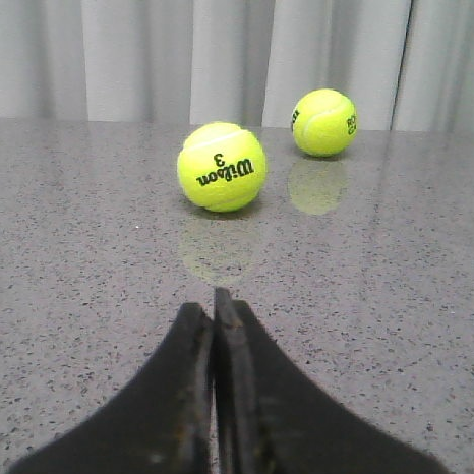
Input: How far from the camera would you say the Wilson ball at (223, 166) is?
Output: 37.1cm or so.
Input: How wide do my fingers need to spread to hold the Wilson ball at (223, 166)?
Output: Just about 7.0cm.
